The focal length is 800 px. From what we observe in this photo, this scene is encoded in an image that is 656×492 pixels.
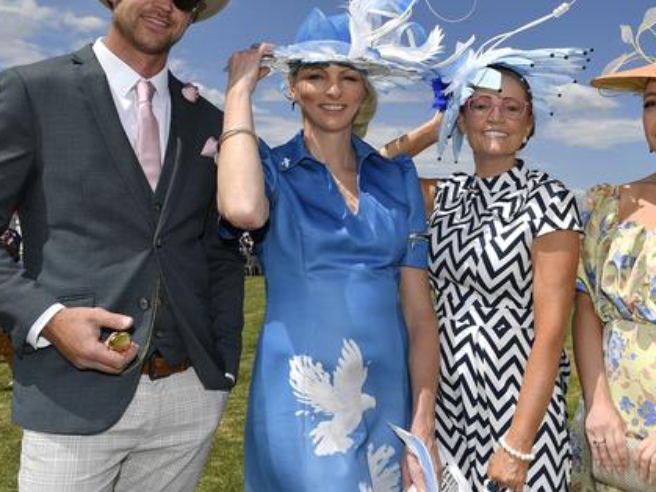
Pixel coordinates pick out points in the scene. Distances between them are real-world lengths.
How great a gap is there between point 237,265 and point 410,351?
77 cm

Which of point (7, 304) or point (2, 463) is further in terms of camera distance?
point (2, 463)

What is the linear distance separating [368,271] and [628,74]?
1.24 meters

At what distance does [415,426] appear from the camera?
2766 mm

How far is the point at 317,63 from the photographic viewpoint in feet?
9.43

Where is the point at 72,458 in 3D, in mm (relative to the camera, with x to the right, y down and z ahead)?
(-840, 700, 2704)

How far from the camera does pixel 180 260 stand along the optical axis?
9.34 ft

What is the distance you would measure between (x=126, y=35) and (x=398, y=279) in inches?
51.8

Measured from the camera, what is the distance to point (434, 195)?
126 inches

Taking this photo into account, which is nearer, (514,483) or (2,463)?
(514,483)

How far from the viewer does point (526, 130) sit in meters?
3.02

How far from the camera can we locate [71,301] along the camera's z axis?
265 cm

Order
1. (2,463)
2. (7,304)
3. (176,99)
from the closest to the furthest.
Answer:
(7,304)
(176,99)
(2,463)

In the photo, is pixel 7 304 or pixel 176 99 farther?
pixel 176 99

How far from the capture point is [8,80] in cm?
267

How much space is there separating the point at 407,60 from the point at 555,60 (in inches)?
21.5

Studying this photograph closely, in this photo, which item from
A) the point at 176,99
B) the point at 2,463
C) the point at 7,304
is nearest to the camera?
the point at 7,304

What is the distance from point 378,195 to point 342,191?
14 centimetres

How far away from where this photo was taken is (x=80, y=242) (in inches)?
106

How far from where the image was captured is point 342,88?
2.88m

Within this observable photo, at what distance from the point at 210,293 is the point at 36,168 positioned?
0.77m

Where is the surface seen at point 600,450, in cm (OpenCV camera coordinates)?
(97, 73, 280)

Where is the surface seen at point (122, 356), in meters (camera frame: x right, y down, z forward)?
(-0.65, 0.35, 2.57)
